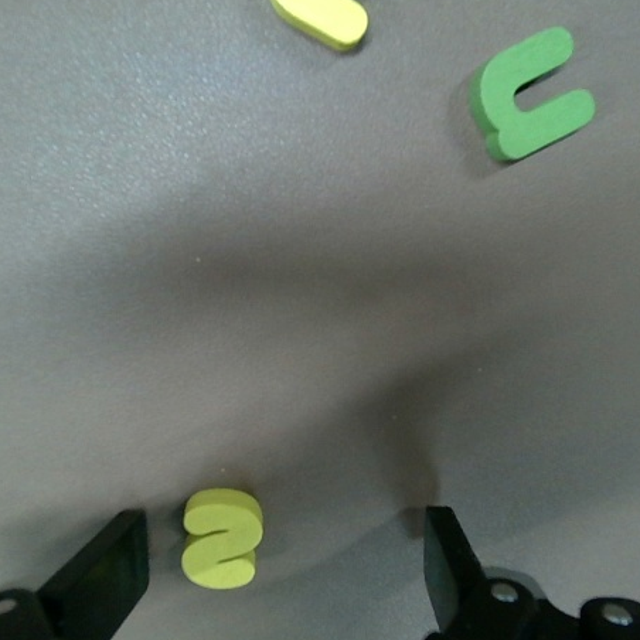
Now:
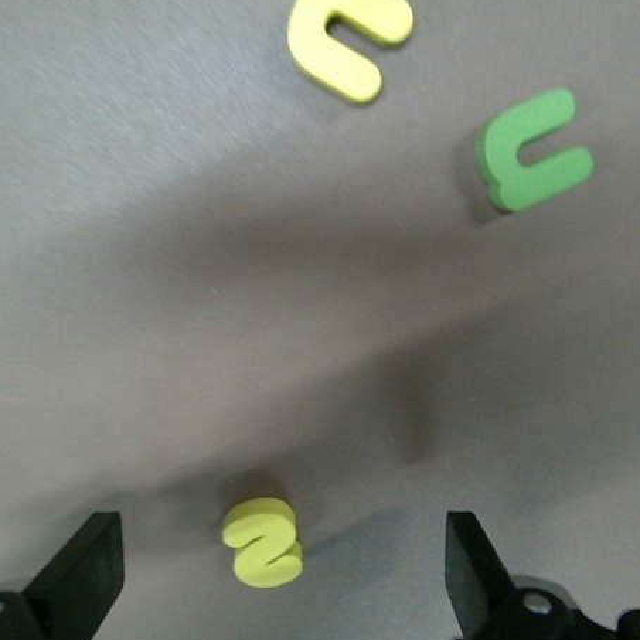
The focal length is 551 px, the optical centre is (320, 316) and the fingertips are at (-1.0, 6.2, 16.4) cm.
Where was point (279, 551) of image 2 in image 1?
[238, 552]
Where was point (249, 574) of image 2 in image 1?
[196, 568]
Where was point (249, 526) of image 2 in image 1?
[215, 515]
